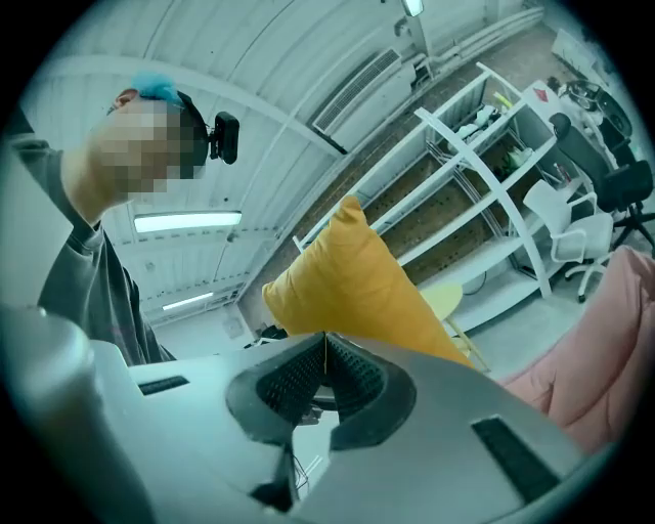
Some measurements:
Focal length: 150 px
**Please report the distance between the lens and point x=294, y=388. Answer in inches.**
approx. 3.2 inches

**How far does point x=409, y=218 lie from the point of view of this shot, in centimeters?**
approx. 176.6 centimeters

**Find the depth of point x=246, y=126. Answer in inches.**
approx. 45.5 inches

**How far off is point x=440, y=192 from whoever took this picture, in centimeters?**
approx. 150.6 centimeters

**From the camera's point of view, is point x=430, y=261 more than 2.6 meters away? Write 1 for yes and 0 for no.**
0

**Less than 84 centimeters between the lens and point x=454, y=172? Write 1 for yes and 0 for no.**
0

